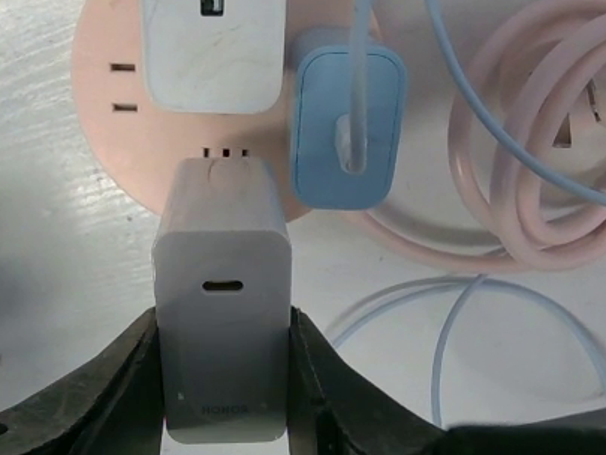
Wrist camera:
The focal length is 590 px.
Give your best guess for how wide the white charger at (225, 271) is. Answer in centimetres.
Somewhere near 3 cm.

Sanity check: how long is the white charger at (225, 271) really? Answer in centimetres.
7 cm, roughly.

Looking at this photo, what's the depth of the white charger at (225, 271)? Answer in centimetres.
Depth: 12 cm.

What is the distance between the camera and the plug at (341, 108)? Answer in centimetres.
The camera is 14 cm from the plug at (341, 108).

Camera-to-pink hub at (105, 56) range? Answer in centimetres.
About 18 cm from the camera.

